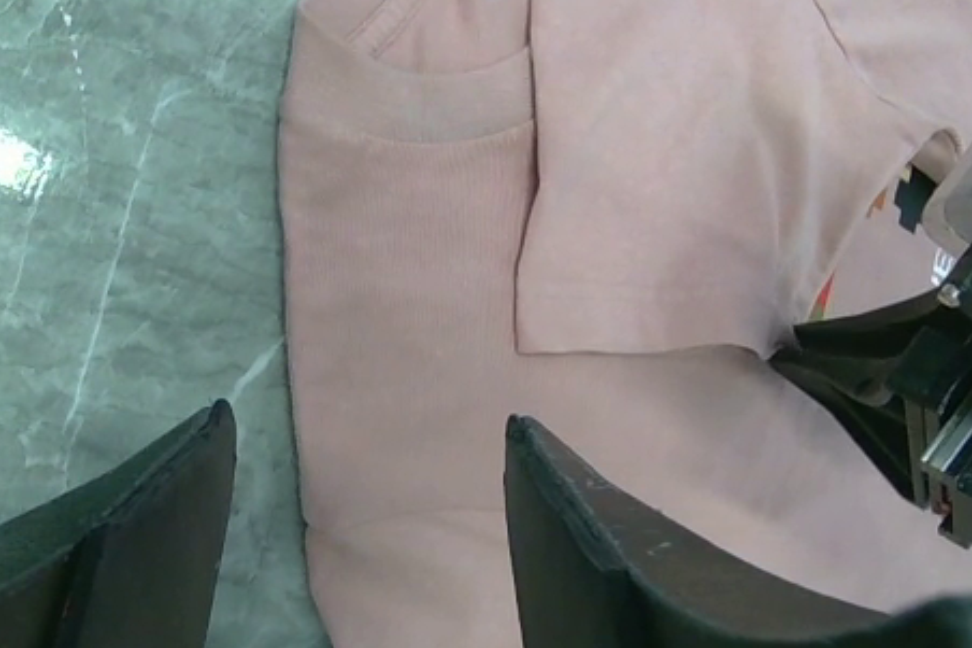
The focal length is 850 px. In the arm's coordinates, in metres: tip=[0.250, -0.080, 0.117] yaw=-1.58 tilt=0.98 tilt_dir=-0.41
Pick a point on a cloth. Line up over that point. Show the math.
Cloth: pixel (611, 87)
Where the gripper would land: (197, 386)
Error right in the picture: about 0.143 m
Error up in the picture: about 0.103 m
Picture right, in the arm's axes = (cos(yaw), sin(yaw)) = (cos(-1.58), sin(-1.58)) = (-0.009, -1.000)
Picture up, in the arm's axes = (-sin(yaw), cos(yaw)) = (1.000, -0.009)
Move = error right * picture right + error up * picture up = 0.143 * (-0.009, -1.000) + 0.103 * (1.000, -0.009) = (0.102, -0.144) m
Goal = tip + move = (0.250, -0.080) + (0.102, -0.144) = (0.352, -0.224) m
Length of the move = sqrt(0.102^2 + (-0.144)^2) = 0.176 m
Lined up to begin with (within 0.02 m)? 0.176 >= 0.02, so no
